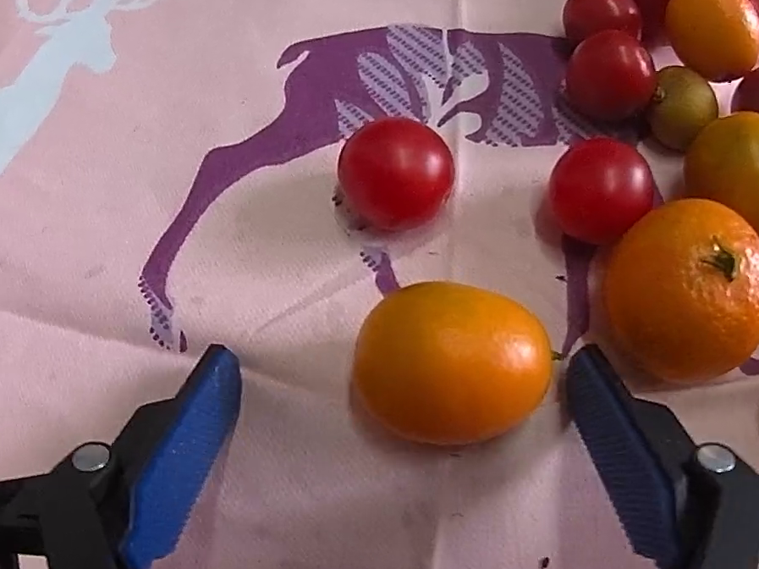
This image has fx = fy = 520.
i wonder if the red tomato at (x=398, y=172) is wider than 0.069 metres no
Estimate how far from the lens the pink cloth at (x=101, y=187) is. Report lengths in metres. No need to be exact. 0.15 metres
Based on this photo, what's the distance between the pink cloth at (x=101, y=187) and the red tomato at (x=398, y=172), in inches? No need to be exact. 4 inches
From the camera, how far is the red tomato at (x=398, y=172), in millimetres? 126 millimetres
